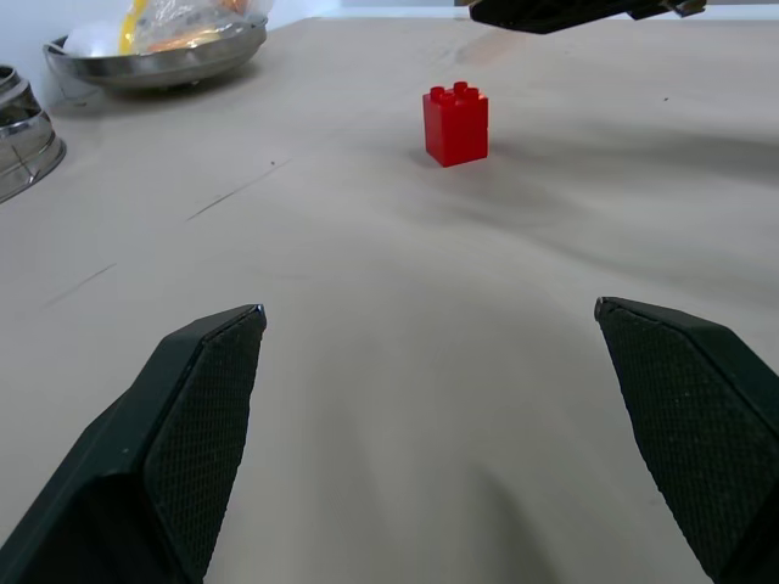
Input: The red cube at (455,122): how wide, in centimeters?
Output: 3.8 cm.
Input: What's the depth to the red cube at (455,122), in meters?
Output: 0.272 m.
